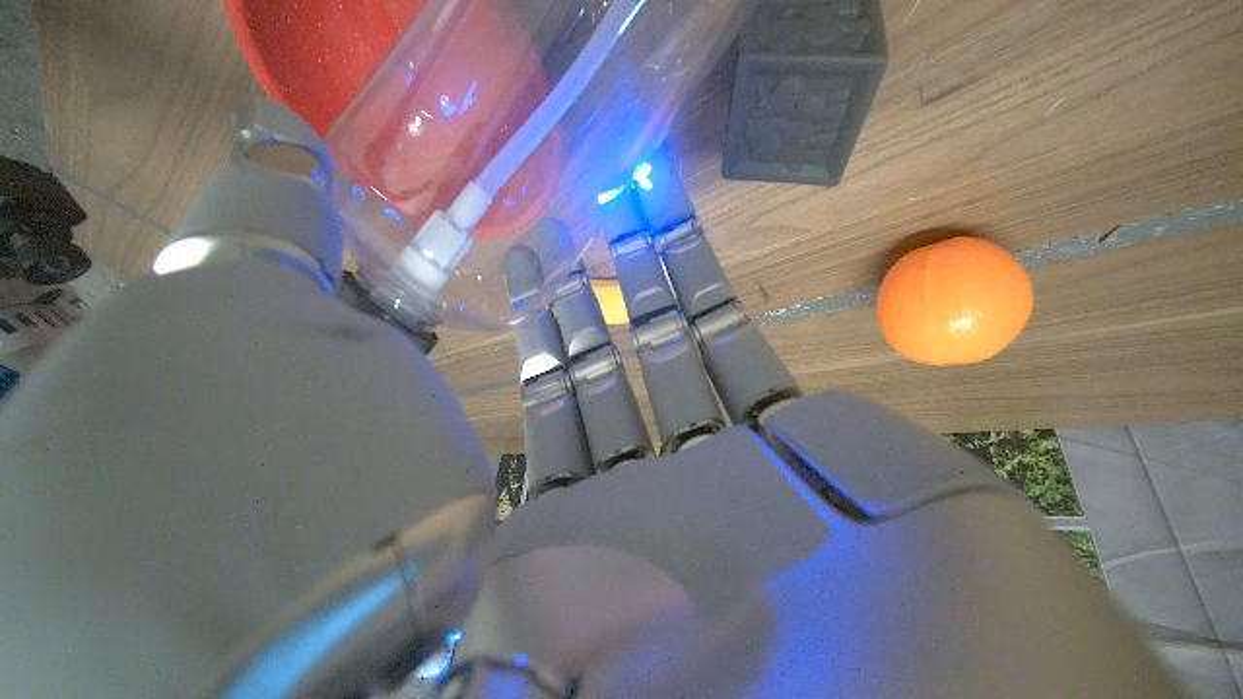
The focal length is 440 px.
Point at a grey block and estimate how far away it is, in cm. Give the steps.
Position in the image: (812, 57)
Opposite edges: (734, 79), (871, 99)
Span in pixels = sqrt((871 - 734)^2 + (99 - 79)^2) = 138 px
Actual span: about 5.3 cm
Distance from the camera = focal length * actual span / span in pixels = 440 * 5.3 / 138 = 16.9 cm
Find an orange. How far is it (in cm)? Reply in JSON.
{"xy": [956, 299], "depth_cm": 24.6}
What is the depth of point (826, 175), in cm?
20.1
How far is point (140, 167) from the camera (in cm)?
40.2
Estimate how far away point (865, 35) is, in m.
0.17
